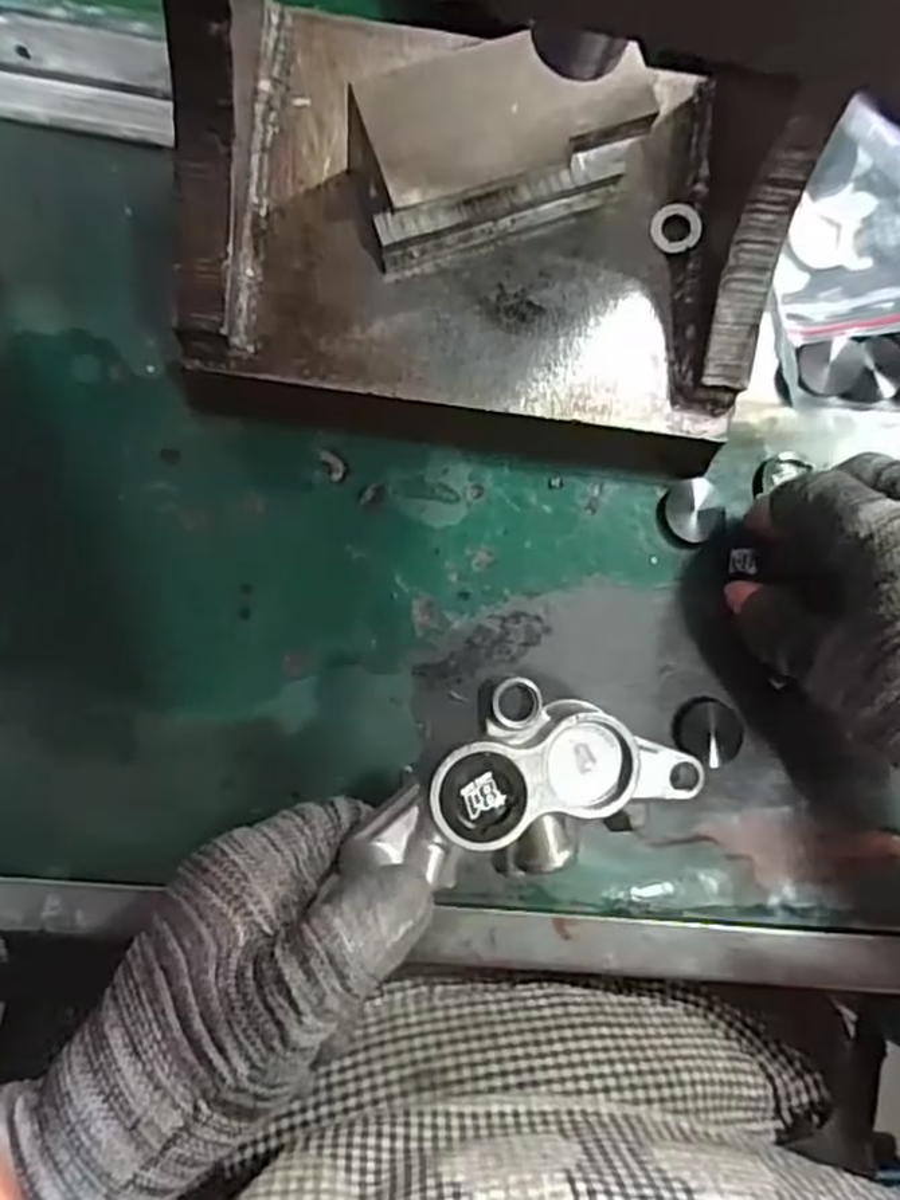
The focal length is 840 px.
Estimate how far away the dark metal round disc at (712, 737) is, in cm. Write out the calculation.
Endpoints: (677, 710), (740, 752)
Physical size ~ 2.8 cm
Size in pixels = sqrt((740 - 677)**2 + (752 - 710)**2) = 76 px
Distance = focal length * physical size / size in pixels = 840 * 2.8 / 76 = 30.9 cm
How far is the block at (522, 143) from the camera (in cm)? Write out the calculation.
Endpoints: (353, 173), (653, 77)
Physical size ~ 10.2 cm
Size in pixels = sqrt((653 - 353)**2 + (173 - 77)**2) = 315 px
Distance = focal length * physical size / size in pixels = 840 * 10.2 / 315 = 27.2 cm
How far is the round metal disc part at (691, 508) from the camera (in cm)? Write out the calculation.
Endpoints: (691, 478), (691, 548)
Physical size ~ 2.7 cm
Size in pixels = 548 - 478 = 70 px
Distance = focal length * physical size / size in pixels = 840 * 2.7 / 70 = 32.4 cm
